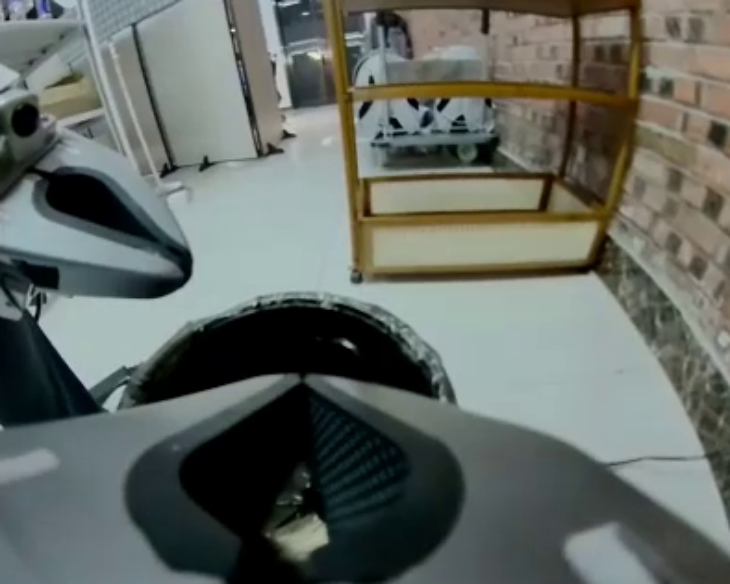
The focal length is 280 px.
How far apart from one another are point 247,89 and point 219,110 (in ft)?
0.90

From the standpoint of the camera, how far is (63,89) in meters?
0.51

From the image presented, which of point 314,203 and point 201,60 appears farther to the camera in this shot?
point 201,60

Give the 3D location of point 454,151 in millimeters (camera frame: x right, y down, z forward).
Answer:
(541, -778, 1483)

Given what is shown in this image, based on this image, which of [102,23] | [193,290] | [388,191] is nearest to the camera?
[193,290]

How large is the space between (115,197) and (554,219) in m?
0.77

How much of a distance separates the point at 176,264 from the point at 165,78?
8.073 ft

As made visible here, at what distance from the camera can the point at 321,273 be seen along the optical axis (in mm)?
781

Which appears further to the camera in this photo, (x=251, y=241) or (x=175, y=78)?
(x=175, y=78)

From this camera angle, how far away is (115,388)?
1.436ft

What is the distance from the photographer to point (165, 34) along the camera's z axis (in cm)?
116.5

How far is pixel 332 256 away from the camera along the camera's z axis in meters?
0.84

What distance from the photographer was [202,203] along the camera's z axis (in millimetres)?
1258

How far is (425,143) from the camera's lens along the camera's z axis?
49.75 inches

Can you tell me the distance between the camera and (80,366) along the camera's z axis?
49.0 cm

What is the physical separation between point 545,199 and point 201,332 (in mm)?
1027

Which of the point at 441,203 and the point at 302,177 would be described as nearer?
the point at 441,203

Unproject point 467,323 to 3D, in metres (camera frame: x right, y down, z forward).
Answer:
(0.227, 0.072, 0.630)

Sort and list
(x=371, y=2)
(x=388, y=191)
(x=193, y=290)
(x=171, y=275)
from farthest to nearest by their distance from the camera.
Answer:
(x=388, y=191), (x=193, y=290), (x=371, y=2), (x=171, y=275)

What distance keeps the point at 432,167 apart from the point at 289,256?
3.236ft

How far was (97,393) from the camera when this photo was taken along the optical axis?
0.41 meters

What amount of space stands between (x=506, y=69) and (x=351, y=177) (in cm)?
106.8

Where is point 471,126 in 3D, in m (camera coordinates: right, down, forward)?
(0.559, -0.783, 1.237)
